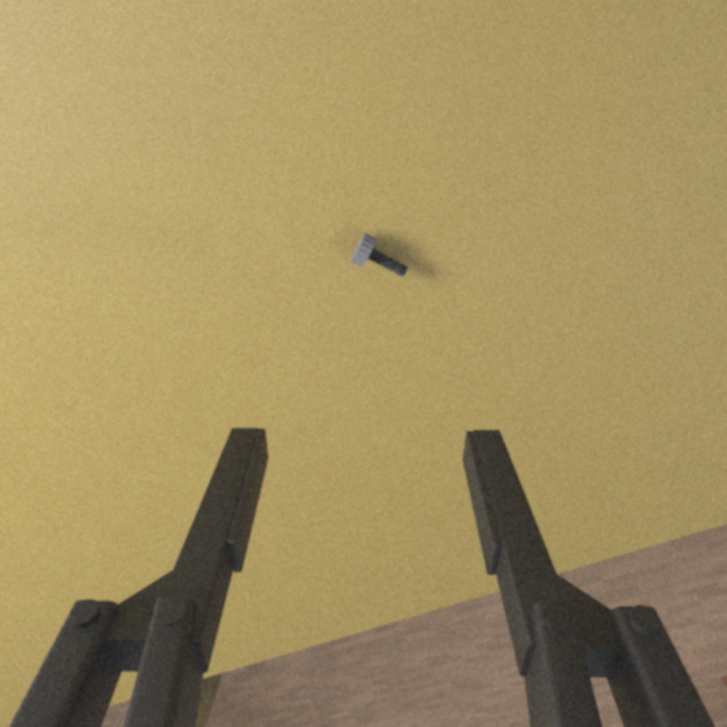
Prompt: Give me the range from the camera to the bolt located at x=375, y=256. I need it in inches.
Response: Around 9.3 inches

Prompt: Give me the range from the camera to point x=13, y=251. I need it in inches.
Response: Around 10.4 inches

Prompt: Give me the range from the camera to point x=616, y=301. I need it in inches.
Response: Around 9.8 inches

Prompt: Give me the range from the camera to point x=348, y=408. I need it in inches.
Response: Around 11.6 inches

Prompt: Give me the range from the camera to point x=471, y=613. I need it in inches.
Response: Around 54.5 inches

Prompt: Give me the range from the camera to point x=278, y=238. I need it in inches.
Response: Around 9.7 inches

